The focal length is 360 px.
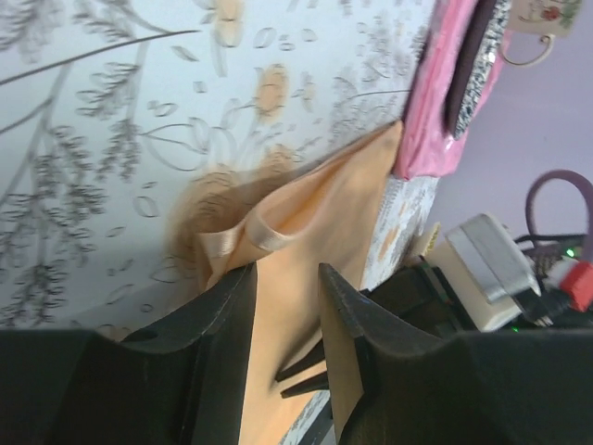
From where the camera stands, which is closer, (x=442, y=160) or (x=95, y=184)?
(x=95, y=184)

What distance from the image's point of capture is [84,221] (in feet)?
0.30

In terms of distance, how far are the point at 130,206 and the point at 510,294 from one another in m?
0.18

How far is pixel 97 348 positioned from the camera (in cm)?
3.3

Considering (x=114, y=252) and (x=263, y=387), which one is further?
(x=263, y=387)

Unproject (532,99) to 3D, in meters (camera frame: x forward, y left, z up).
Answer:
(0.682, -0.462, 0.239)

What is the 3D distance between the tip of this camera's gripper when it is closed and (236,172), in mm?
44

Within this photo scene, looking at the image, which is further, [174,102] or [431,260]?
[431,260]

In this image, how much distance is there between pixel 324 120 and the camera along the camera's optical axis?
7.40 inches

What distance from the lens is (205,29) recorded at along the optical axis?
10.2cm

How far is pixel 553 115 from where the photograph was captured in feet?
2.19

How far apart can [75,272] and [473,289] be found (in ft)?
0.67

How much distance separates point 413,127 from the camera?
1.026ft

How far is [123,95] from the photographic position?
8.8 cm

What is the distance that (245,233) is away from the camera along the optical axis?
0.481ft

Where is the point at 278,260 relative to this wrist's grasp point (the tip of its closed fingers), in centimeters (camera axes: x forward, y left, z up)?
(4.6, 0.4, 0.0)

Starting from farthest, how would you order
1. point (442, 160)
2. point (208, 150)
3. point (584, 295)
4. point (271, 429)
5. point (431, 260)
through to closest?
point (442, 160)
point (271, 429)
point (431, 260)
point (584, 295)
point (208, 150)

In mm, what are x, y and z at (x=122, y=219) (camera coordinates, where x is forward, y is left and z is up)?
(101, 46, 2)

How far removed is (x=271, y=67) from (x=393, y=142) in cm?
19.0

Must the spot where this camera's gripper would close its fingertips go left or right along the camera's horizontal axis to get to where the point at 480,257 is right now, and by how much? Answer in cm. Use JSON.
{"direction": "right", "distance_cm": 9.8}

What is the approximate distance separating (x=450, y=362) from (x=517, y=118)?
82.2 cm

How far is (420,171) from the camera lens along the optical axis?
41.5 centimetres

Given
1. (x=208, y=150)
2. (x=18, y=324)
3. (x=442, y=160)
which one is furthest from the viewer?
(x=442, y=160)

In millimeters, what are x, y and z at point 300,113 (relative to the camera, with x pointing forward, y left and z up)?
(165, -5, 51)

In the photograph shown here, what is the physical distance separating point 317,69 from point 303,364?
18.9cm

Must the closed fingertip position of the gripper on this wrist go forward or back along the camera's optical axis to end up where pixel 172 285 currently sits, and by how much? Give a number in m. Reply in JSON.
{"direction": "back", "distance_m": 0.020}

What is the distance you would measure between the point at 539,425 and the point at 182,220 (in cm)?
11.0
